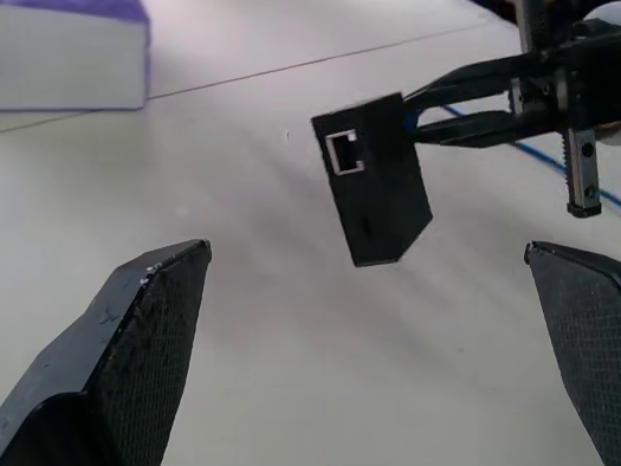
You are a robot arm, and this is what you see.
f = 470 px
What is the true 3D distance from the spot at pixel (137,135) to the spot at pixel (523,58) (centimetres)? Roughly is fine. Roughly 20 centimeters
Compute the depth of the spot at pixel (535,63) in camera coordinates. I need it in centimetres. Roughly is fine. Roughly 19 centimeters
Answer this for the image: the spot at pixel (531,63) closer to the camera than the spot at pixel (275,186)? Yes
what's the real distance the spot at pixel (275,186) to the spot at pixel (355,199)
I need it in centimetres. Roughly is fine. Roughly 8 centimeters
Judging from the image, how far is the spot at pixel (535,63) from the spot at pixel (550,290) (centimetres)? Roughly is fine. Roughly 14 centimeters
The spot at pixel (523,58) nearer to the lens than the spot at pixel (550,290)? No
